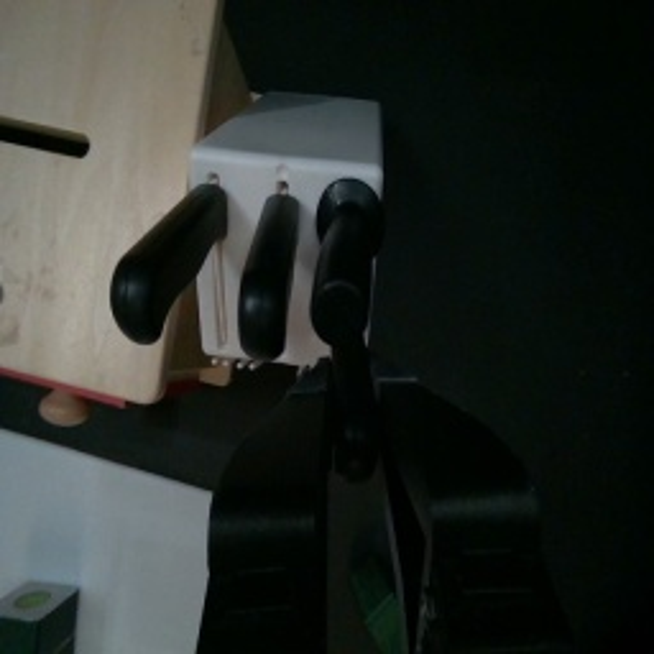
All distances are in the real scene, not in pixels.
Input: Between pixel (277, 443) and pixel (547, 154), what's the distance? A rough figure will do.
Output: Estimated: 26 centimetres.
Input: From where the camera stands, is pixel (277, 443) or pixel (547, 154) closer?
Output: The closer one is pixel (277, 443).
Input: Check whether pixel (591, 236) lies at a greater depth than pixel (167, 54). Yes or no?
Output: yes
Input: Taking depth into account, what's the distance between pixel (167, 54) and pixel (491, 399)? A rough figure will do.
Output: My estimate is 23 centimetres.
